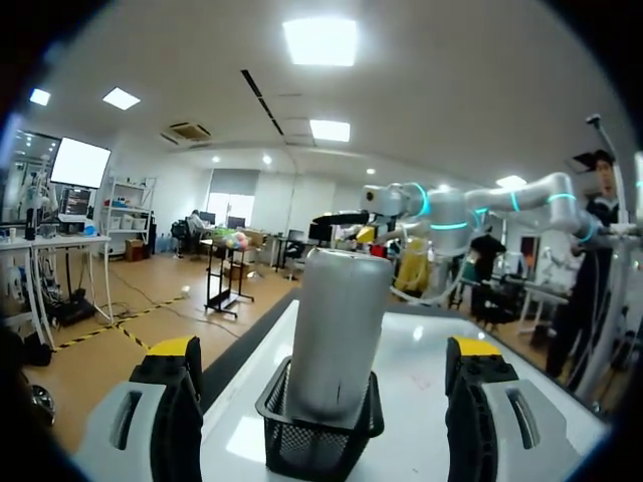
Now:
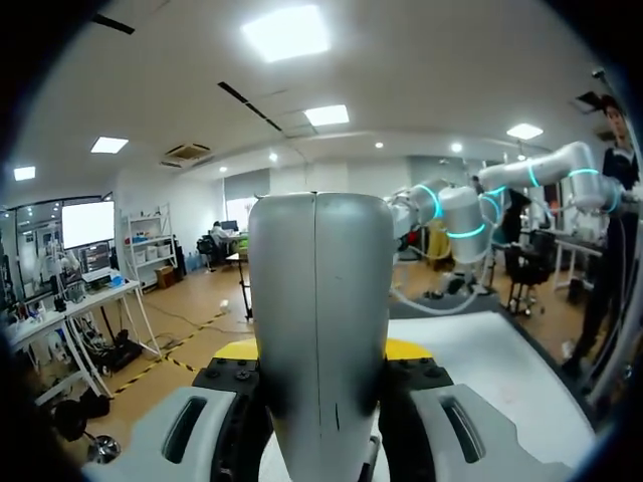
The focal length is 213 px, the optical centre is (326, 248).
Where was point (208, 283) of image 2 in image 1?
[173, 267]
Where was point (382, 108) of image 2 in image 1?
[383, 136]
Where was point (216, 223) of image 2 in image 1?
[195, 211]
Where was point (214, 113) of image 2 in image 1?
[226, 99]
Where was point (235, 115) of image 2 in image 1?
[245, 107]
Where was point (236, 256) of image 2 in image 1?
[211, 242]
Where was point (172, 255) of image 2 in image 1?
[145, 231]
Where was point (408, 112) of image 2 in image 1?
[406, 145]
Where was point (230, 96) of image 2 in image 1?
[248, 87]
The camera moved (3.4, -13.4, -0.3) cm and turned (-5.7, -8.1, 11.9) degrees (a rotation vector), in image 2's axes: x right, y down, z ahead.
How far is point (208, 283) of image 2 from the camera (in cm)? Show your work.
In image 1: (173, 267)
Lens distortion: too large to triangulate
Depth ≈ 362.4 cm
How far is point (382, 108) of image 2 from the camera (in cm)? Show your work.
In image 1: (383, 136)
Lens distortion: too large to triangulate
Depth ≈ 256.5 cm
